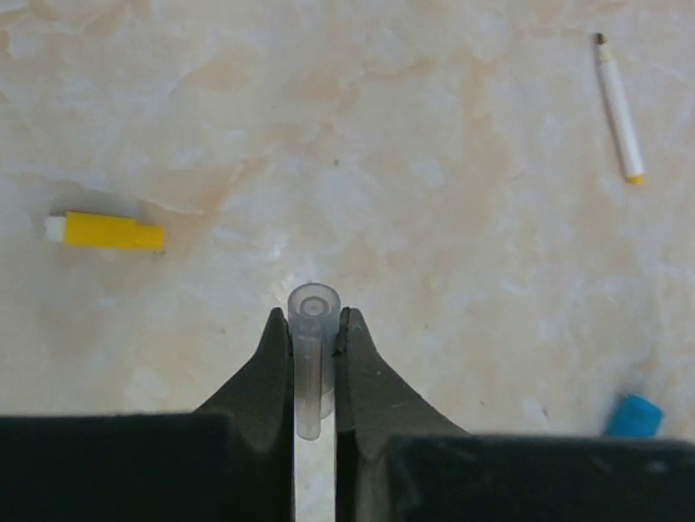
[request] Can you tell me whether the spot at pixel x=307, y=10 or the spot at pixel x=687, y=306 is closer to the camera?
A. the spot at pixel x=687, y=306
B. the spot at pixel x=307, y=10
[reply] B
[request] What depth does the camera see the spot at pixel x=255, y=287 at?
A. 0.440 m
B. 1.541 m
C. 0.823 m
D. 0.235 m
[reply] D
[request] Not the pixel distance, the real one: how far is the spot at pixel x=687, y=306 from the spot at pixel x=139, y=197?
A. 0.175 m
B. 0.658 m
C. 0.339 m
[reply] C
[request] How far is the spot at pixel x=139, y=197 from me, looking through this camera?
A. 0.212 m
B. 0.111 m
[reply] A
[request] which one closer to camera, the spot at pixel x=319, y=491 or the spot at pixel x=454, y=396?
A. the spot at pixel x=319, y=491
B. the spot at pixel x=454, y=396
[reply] A
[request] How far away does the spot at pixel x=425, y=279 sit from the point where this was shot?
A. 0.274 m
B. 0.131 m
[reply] A
